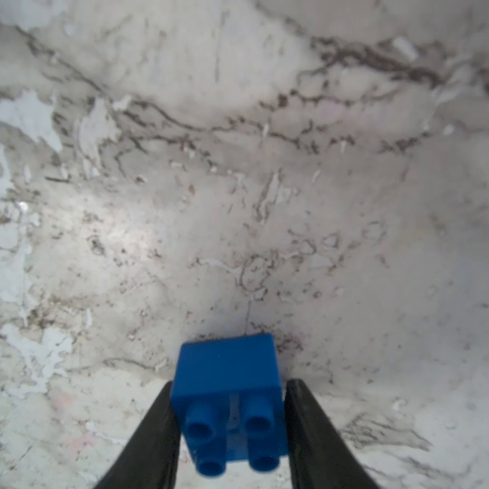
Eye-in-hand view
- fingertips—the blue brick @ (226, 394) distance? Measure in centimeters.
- Around 2.0 cm
